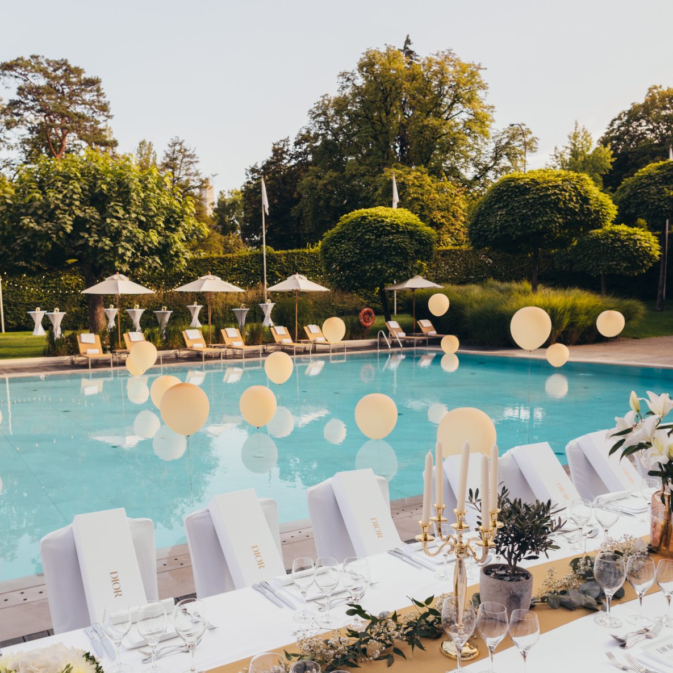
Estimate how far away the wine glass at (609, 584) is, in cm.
213.7
